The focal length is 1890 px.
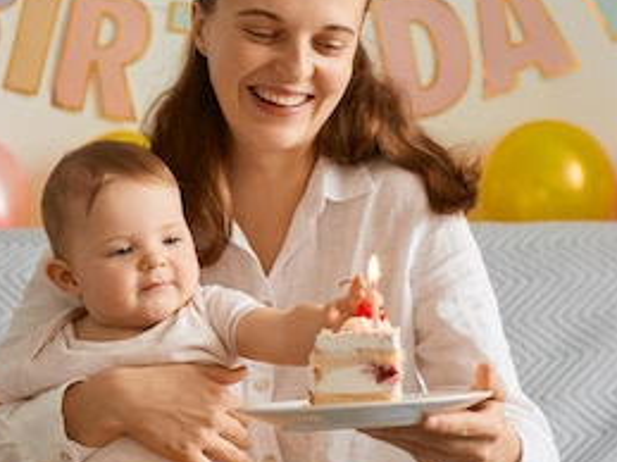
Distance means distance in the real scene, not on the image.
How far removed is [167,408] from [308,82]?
0.37 metres

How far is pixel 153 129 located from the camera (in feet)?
6.79

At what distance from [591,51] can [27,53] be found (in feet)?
3.13

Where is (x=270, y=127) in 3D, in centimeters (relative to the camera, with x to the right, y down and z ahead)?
(-4, -10, 191)

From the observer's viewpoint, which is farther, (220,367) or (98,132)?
(98,132)

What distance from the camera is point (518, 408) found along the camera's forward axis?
1.80 metres

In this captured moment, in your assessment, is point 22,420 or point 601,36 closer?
point 22,420

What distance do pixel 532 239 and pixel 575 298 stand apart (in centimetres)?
11

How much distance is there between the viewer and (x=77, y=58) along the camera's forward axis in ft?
10.4

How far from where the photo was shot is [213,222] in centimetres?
197

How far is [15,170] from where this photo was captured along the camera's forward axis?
2982mm

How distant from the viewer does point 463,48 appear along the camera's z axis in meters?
3.21

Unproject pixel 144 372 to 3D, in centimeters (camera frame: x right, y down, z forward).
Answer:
(-16, 13, 179)

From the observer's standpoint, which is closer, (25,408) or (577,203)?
(25,408)

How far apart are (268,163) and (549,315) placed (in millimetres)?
784

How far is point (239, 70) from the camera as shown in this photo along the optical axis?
6.23ft

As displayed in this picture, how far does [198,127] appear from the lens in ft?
6.67

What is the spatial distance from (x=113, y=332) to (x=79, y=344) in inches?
1.4

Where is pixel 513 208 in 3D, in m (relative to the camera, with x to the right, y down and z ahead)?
(0.31, -0.03, 2.92)

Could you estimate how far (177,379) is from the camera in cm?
178

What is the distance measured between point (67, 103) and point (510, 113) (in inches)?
29.4
